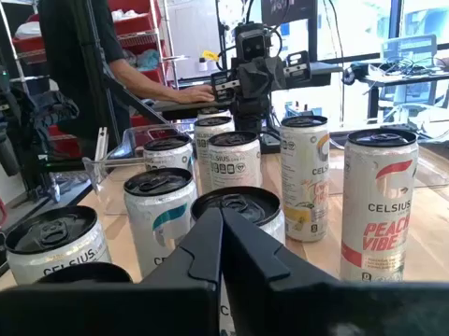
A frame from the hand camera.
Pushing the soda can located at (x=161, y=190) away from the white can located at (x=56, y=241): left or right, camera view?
right
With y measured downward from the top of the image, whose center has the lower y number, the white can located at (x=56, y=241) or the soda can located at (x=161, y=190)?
the soda can
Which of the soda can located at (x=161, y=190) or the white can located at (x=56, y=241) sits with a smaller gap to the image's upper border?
the soda can
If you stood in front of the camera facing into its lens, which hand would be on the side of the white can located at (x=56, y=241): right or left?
right
